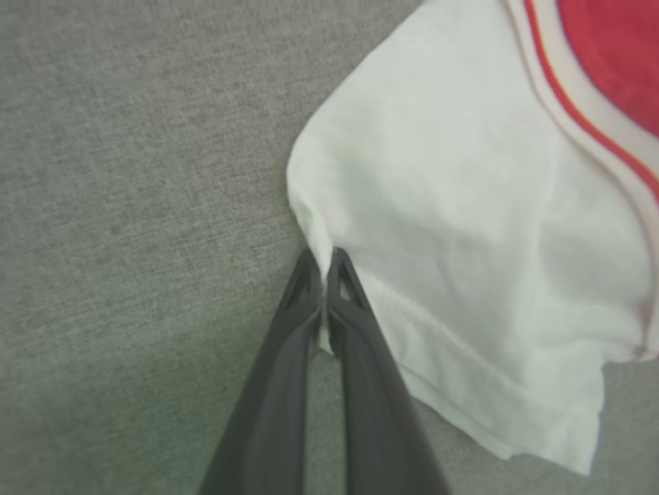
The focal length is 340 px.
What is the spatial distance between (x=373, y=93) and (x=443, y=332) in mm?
75

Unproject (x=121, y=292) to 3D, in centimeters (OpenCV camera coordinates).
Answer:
(-5.7, 1.2, 8.8)

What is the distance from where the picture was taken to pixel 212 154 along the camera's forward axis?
9.0 cm

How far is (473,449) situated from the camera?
0.375 feet

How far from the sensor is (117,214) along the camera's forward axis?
86 mm

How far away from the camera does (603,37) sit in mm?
112

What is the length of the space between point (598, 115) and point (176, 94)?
13.5cm

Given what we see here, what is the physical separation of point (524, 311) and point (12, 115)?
0.509 ft

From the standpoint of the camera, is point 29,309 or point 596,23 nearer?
point 29,309

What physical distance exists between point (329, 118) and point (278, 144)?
1.6cm

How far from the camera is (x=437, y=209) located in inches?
3.85

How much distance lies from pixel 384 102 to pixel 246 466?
9.4 centimetres

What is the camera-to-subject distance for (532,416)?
0.356ft

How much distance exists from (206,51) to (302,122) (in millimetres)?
33

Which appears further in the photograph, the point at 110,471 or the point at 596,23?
the point at 596,23

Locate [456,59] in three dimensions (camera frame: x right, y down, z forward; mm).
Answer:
(39, -58, 102)

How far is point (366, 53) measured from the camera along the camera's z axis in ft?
0.317

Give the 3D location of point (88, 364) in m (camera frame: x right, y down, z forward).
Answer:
(-0.066, 0.032, 0.087)

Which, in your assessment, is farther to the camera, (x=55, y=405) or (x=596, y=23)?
(x=596, y=23)

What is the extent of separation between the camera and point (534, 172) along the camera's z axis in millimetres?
109

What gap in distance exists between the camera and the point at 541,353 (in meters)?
0.109
